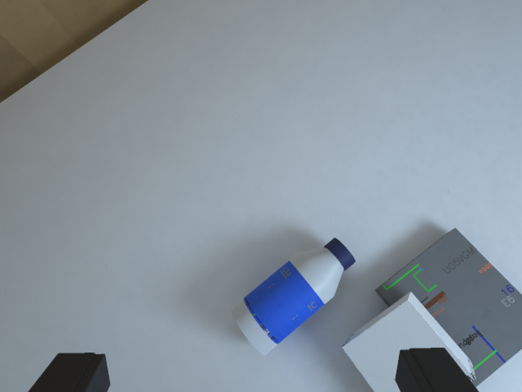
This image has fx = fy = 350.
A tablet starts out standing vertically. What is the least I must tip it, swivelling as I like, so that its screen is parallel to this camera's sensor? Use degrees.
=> 69°
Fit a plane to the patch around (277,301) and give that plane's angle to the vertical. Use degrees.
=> 87°
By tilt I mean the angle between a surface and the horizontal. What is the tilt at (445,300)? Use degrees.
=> 0°
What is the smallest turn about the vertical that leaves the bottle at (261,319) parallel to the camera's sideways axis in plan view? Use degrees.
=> 38°
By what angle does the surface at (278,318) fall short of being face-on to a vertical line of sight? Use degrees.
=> 24°
